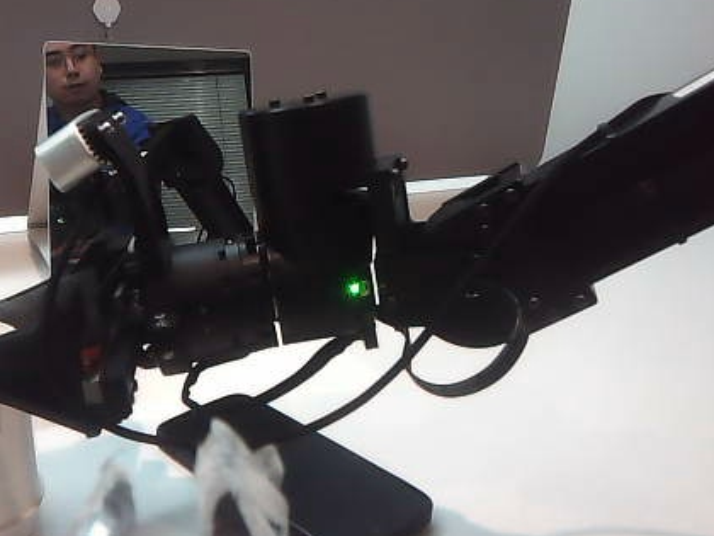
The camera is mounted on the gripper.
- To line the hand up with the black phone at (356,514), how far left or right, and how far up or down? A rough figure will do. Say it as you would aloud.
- right by seven centimetres, then down by twenty-seven centimetres
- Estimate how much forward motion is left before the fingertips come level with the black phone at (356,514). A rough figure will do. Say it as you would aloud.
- twenty-one centimetres
